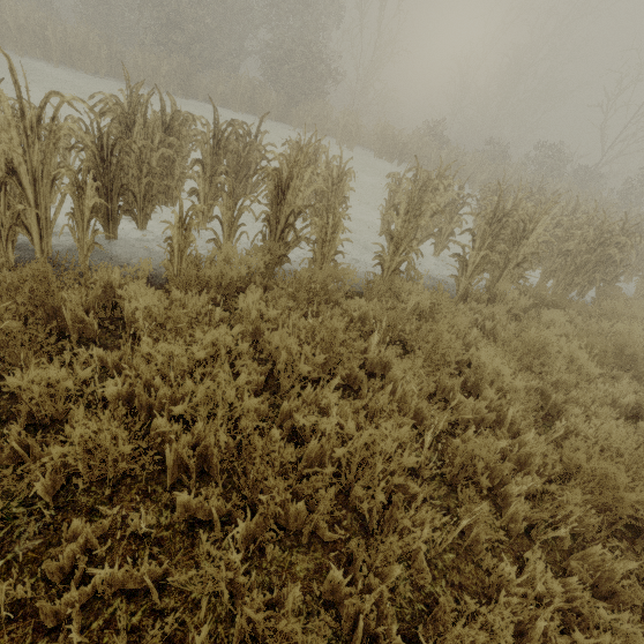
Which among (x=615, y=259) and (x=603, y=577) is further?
(x=615, y=259)

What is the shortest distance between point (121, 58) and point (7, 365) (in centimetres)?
2274

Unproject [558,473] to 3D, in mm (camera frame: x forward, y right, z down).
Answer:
(3414, 2182, 1402)

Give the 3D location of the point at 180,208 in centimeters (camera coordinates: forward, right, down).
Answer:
(401, -153, -124)

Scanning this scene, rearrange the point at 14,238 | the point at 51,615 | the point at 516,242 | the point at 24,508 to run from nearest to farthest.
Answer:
the point at 51,615
the point at 24,508
the point at 14,238
the point at 516,242

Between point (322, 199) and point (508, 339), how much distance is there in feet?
14.6

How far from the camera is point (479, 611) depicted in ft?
8.08

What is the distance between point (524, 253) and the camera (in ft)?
21.8

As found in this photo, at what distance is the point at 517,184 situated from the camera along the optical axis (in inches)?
734

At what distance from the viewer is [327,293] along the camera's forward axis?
5121mm

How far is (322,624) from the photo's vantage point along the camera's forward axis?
2.09m

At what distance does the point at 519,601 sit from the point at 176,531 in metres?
2.31

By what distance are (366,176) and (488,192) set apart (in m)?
6.06

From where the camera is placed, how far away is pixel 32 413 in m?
2.69

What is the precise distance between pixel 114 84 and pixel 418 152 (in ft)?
49.0

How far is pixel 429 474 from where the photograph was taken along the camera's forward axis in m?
3.33

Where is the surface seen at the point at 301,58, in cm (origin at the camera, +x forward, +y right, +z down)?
(2136, -116, -1526)

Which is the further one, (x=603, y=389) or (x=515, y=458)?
(x=603, y=389)

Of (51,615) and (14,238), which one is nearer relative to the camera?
(51,615)

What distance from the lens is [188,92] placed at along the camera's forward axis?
18.9 metres

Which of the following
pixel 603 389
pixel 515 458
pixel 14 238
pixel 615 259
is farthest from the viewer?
pixel 615 259

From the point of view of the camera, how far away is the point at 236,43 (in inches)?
931

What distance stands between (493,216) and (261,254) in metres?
4.37
